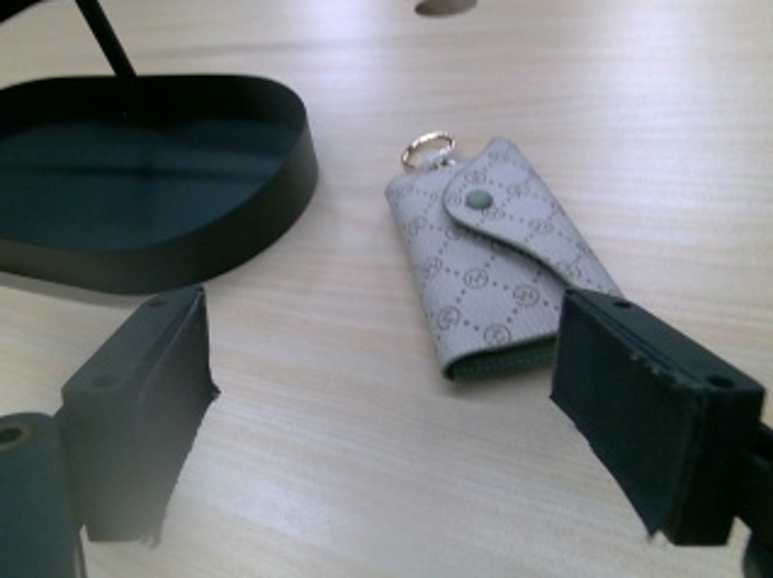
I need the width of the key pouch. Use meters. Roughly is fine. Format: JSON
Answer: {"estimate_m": 0.06}
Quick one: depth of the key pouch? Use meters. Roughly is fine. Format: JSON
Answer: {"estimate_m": 0.19}
